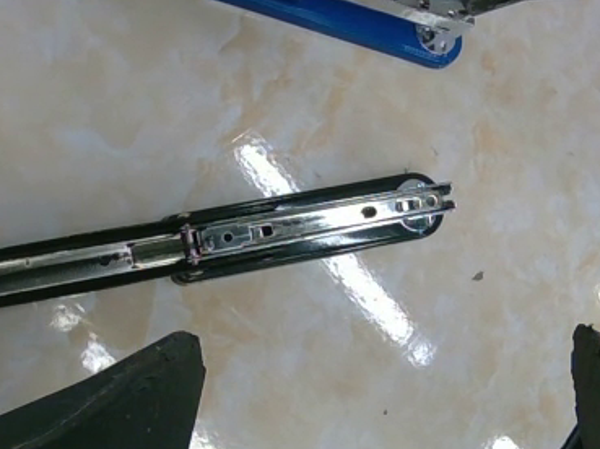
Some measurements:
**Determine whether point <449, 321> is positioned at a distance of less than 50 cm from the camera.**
yes

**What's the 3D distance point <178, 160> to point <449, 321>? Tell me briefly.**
roughly 17.0 cm

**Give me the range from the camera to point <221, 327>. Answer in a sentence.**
The depth is 30.3 cm.

